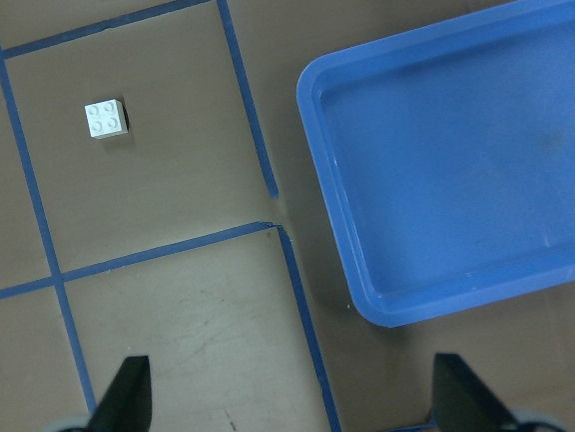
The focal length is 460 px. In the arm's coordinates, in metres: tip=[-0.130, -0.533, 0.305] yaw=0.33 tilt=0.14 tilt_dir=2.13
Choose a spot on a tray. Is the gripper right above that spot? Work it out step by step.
Tray: at (440, 124)
Going straight down, the gripper lands at: (283, 258)
Gap right in the picture ~ 0.159 m
Gap up in the picture ~ 0.132 m
Picture right, in the arm's axes = (cos(yaw), sin(yaw)) = (cos(0.33), sin(0.33)) = (0.946, 0.324)
Picture up, in the arm's axes = (-sin(yaw), cos(yaw)) = (-0.324, 0.946)
Move = gap right * picture right + gap up * picture up = 0.159 * (0.946, 0.324) + 0.132 * (-0.324, 0.946) = (0.108, 0.176) m
Goal = tip + move = (-0.130, -0.533) + (0.108, 0.176) = (-0.022, -0.357) m
Length of the move = sqrt(0.108**2 + 0.176**2) = 0.206 m
Lined up (within 0.02 m)? 0.206 >= 0.02, so no
